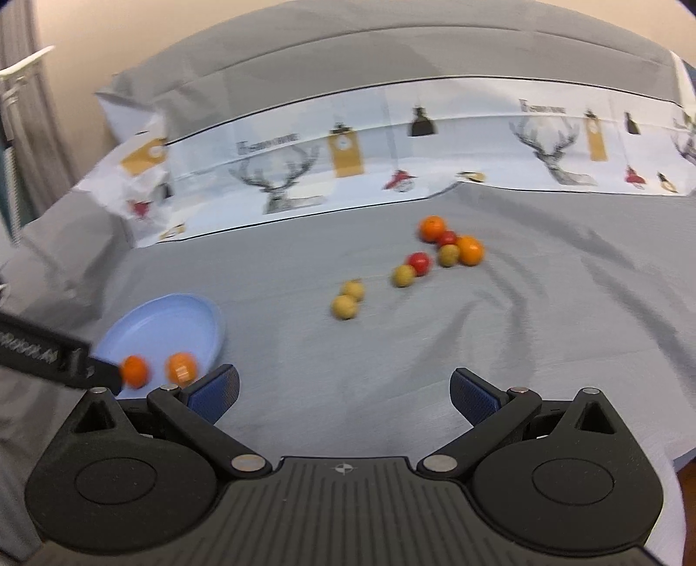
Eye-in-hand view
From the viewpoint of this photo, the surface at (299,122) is 60 cm away.
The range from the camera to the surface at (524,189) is 53 cm.
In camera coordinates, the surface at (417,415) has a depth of 26 cm.
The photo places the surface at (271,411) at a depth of 29 cm.
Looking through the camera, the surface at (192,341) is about 36 cm away.
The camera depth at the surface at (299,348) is 34 cm.
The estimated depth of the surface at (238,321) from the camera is 39 cm.
